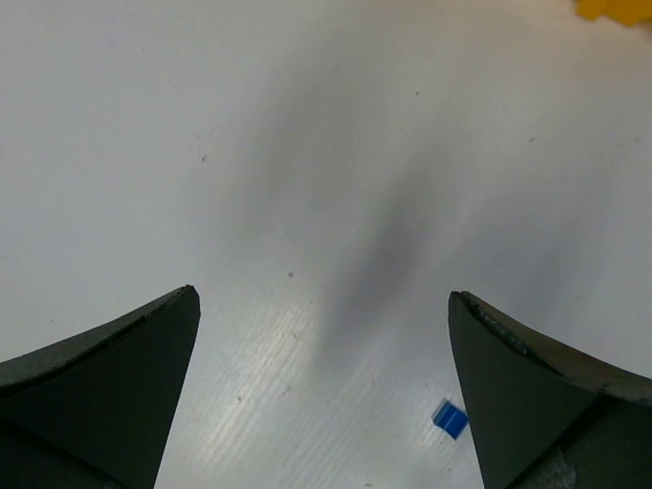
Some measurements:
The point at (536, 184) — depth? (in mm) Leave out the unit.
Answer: 292
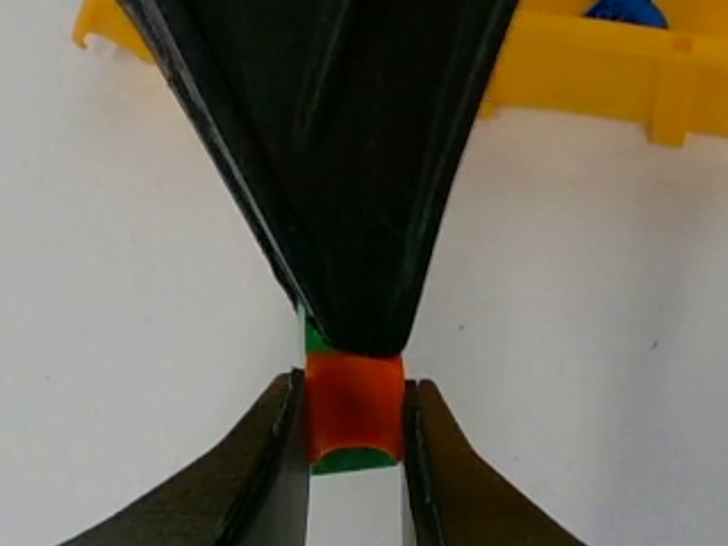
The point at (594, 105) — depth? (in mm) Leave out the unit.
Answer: 400
